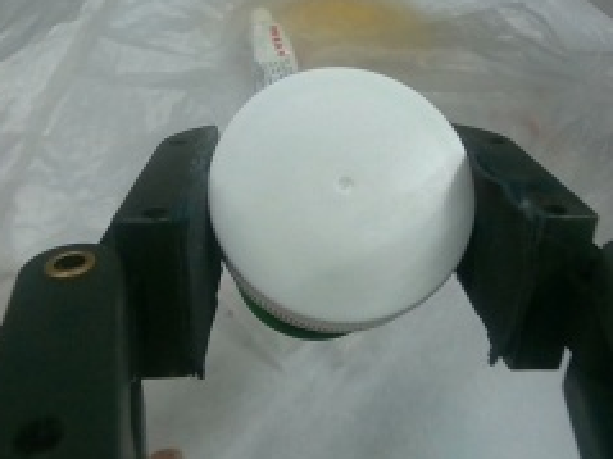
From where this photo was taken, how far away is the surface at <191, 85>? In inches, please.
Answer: 10.8 in
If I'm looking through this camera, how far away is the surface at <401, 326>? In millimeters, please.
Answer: 213 mm
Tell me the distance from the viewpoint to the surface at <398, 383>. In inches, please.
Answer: 7.9 in
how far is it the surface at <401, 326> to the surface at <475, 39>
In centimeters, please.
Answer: 18.8 cm
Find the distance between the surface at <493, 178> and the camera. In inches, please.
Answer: 2.8 in
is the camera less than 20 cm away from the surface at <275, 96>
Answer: Yes
